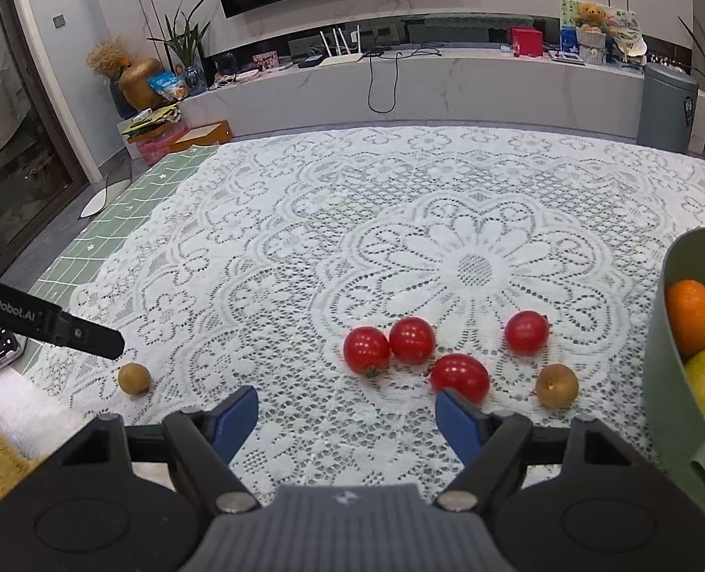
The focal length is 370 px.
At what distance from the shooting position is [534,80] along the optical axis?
4.266 feet

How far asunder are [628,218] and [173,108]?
2.251 meters

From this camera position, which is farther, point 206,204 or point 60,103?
point 60,103

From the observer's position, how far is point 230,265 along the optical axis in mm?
358

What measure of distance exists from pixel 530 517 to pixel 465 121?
174.3 cm

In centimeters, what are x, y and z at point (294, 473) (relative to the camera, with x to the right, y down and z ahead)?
(-3.4, 11.0, 20.1)

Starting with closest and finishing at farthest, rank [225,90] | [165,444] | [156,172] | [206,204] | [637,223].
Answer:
[165,444]
[637,223]
[206,204]
[156,172]
[225,90]

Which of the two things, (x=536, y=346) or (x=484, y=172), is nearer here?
(x=536, y=346)

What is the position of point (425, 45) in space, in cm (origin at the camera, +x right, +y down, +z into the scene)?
(35.8, -118.8, 156.5)

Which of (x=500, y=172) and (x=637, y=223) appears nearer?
(x=637, y=223)

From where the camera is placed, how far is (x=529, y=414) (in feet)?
0.653

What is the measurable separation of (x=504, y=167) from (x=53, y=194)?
9.774 feet

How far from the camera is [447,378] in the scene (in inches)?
8.09

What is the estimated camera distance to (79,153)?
2.051m

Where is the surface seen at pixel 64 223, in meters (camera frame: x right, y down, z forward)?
(-1.811, -0.421, 1.851)

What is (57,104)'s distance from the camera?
176.1cm

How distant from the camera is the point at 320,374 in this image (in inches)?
9.84

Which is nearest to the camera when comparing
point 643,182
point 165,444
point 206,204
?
point 165,444

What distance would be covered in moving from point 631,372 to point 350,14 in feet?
6.390

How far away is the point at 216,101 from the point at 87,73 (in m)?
1.235

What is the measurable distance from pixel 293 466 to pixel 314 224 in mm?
247

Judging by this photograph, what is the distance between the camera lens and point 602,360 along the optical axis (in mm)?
210

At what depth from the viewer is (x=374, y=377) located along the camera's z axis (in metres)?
0.241
